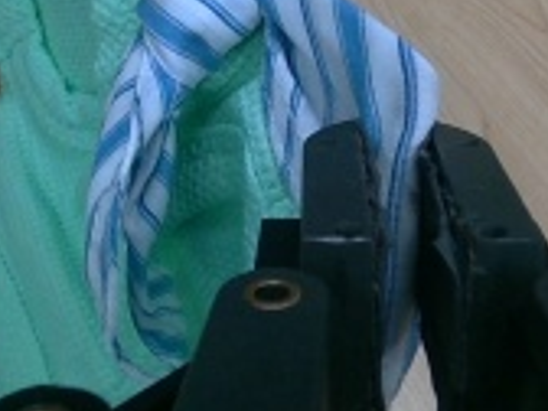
the point at [239, 14] camera distance - 9.4 centimeters.
the point at [523, 83] z distance from camera - 25.1 centimeters.
measured depth of the point at [233, 350] - 6.3 centimeters.
depth order the point at [200, 233] vs the point at [327, 295] - farther - The point at [200, 233].
the point at [207, 252] depth - 11.3 centimeters.
3D dist the point at [233, 350] to the point at [406, 53] - 4.0 centimeters.
